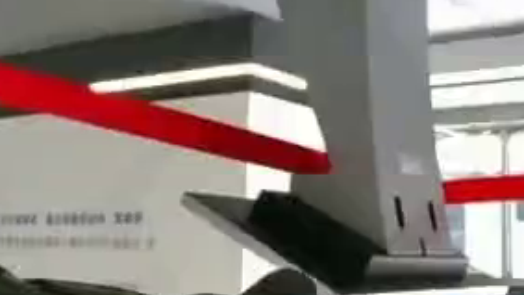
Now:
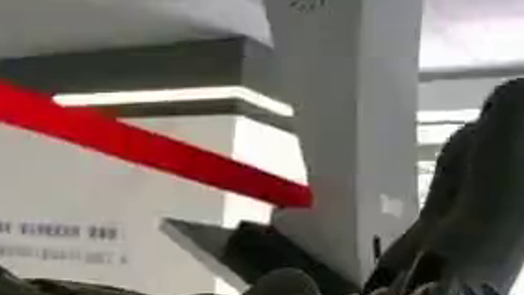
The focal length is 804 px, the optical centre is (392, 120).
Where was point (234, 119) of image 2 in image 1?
[248, 95]
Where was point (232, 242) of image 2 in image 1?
[254, 211]
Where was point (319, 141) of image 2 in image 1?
[333, 108]
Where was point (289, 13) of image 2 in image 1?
out of view
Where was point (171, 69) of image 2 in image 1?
[182, 51]
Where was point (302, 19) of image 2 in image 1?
out of view
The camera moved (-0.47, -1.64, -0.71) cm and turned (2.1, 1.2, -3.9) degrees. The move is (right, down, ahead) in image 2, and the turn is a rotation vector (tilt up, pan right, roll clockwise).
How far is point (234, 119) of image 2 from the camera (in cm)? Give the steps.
Match in image 1: (248, 95)
Lens distortion: small
Corrected for the turn = (248, 95) rotated by (-2.1, -1.2, 3.9) degrees = (232, 114)
Parallax in y = 114 - 119 = -5 px, too small to triangulate
Depth ≈ 270.4 cm
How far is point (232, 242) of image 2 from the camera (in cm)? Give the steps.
Match in image 1: (254, 211)
Lens distortion: small
Corrected for the turn = (254, 211) rotated by (-2.1, -1.2, 3.9) degrees = (229, 231)
Parallax in y = 231 - 242 = -11 px
Pixels from centre = 231 - 120 = 111 px
Depth = (focal length × move down - pixels from centre × move ahead) / parallax = (804 × (-1.64) - 111 × (-0.71)) / (-11) = (-1318.56 - (-78.81)) / (-11) = -1239.75 / (-11) = 112.7 cm
